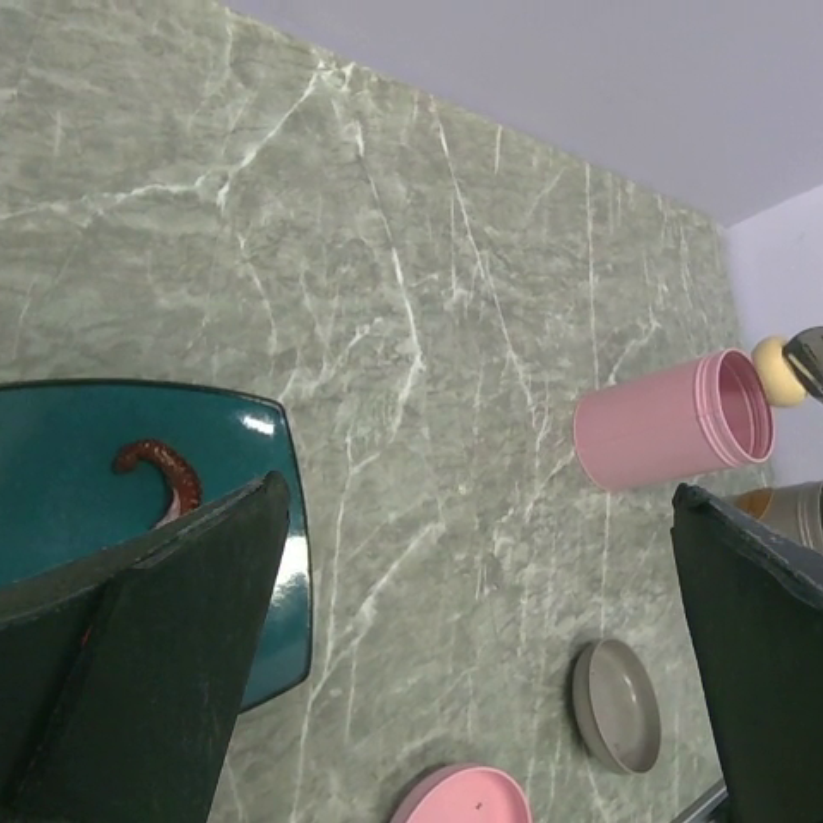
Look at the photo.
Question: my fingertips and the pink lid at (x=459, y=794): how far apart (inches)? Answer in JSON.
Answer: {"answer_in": 15.3}

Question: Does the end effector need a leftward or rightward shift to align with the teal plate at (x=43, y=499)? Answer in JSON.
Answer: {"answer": "left"}

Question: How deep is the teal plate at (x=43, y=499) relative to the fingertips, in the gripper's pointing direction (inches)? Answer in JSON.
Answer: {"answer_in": 3.6}

